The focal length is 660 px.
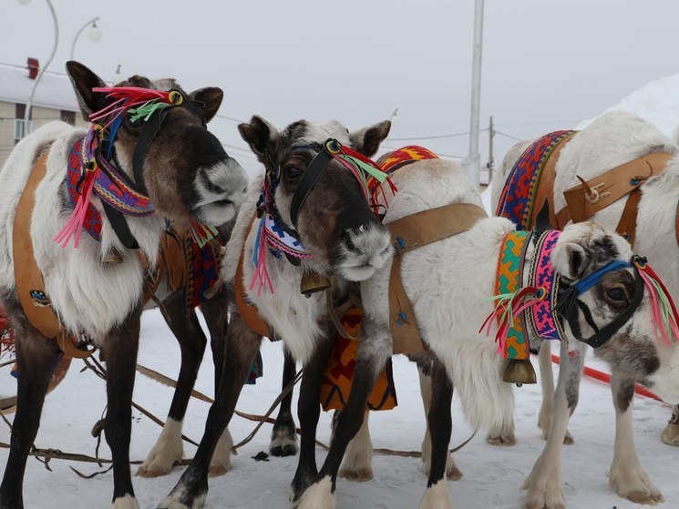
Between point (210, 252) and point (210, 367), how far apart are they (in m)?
3.70

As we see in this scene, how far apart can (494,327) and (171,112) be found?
1741 mm

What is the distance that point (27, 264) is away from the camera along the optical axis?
9.90 feet

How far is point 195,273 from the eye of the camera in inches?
157

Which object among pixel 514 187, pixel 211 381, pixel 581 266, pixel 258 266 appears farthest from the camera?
pixel 211 381

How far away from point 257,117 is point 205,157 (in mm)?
585

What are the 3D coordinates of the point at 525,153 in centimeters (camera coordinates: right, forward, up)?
(134, 473, 73)

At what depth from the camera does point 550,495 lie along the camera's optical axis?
3466mm

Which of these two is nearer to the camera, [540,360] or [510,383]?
[510,383]

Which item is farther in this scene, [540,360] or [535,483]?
[540,360]

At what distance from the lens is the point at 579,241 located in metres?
2.83

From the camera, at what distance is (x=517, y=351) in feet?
9.77

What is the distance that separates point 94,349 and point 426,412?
6.94 ft

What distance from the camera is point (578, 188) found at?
379 cm

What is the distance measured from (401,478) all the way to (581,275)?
1892mm

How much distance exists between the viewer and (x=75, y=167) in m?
3.02

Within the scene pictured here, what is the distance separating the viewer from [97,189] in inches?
116

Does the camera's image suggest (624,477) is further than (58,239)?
Yes

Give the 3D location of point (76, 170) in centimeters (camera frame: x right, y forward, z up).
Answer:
(-120, 301, 38)

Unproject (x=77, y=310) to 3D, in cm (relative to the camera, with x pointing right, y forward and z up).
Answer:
(-118, 296, -25)

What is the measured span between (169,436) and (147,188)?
188cm

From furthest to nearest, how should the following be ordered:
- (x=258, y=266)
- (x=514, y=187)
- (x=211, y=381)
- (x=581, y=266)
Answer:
(x=211, y=381), (x=514, y=187), (x=258, y=266), (x=581, y=266)

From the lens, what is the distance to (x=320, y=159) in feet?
10.2
